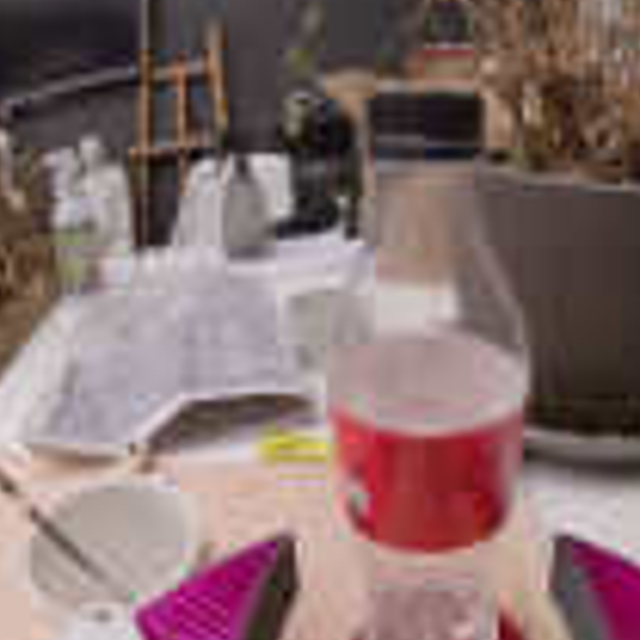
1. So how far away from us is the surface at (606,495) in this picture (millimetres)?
316 mm
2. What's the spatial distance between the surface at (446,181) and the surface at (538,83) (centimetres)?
27 cm
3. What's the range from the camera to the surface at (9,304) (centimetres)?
65 cm
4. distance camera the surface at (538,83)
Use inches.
13 in
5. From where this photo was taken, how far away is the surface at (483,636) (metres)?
0.18 m
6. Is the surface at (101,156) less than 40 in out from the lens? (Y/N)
N
